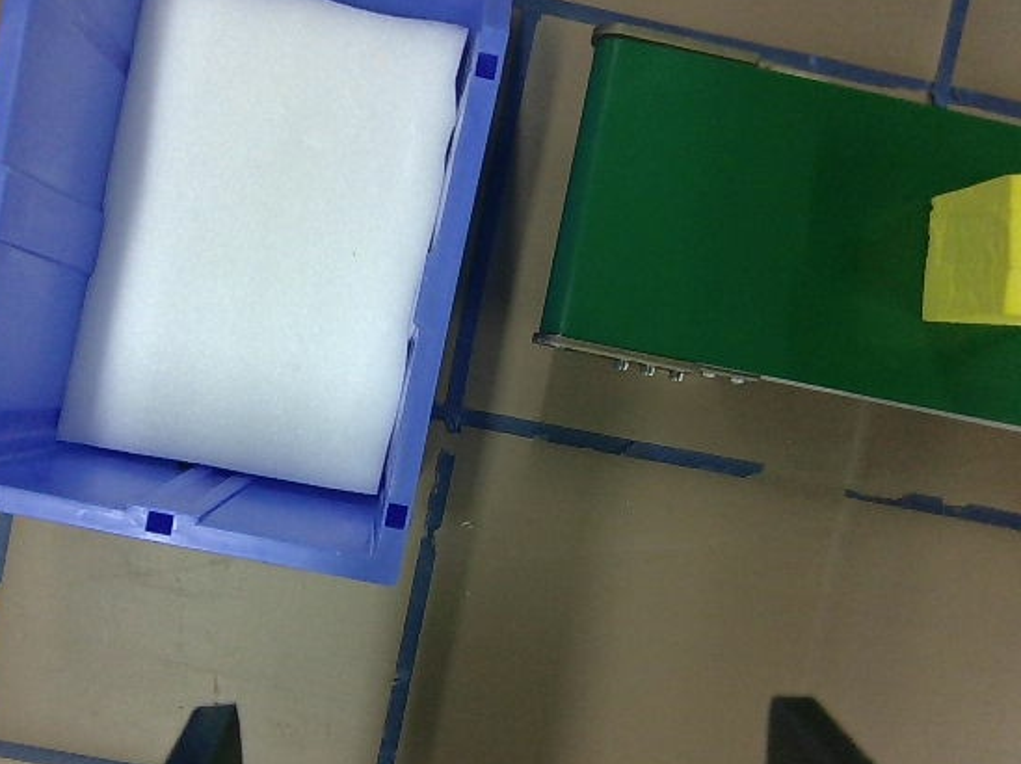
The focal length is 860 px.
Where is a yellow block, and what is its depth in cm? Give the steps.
Location: (977, 251)
Endpoints: (971, 186), (971, 324)
Apparent size = 324 - 186 = 138 px
Real size ~ 6.4 cm
Distance = focal length * real size / apparent size = 860 * 6.4 / 138 = 39.9 cm
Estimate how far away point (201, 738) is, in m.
0.127
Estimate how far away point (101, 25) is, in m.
0.414
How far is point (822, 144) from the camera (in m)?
0.425
